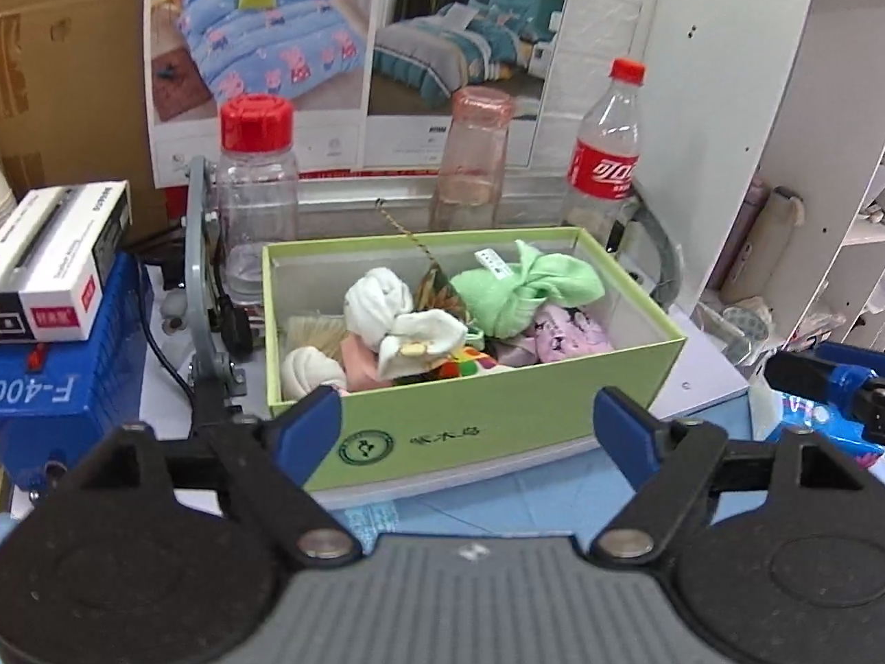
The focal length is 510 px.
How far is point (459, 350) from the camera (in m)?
0.324
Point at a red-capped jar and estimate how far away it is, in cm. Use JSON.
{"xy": [256, 184], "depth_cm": 34.5}
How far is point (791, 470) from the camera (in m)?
0.073
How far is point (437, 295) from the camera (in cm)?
36.2
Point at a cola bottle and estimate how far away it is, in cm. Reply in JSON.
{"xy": [607, 156], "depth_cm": 44.3}
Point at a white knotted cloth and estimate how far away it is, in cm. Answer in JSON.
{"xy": [376, 298], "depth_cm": 32.9}
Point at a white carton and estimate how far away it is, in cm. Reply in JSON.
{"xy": [48, 261], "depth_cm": 24.4}
